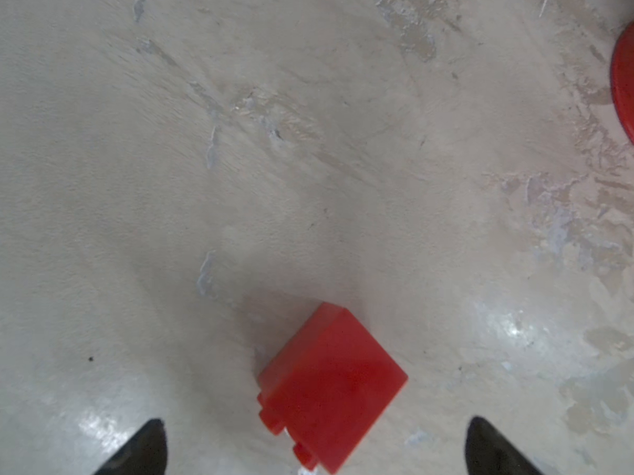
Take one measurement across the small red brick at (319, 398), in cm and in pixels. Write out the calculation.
Actual size ≈ 3.9 cm
Opposite edges: (288, 433), (373, 338)
Apparent size = √((373 − 288)² + (433 − 338)²) = 127 px
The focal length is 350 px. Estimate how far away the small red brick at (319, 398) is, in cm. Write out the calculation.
Depth = focal length × actual size / apparent size = 350 × 3.9 / 127 = 10.7 cm
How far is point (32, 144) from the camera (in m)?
0.132
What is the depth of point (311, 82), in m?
0.158
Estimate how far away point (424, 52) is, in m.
0.172
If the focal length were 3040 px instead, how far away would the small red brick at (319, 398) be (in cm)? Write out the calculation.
Depth = focal length × actual size / apparent size = 3040 × 3.9 / 127 = 93.4 cm
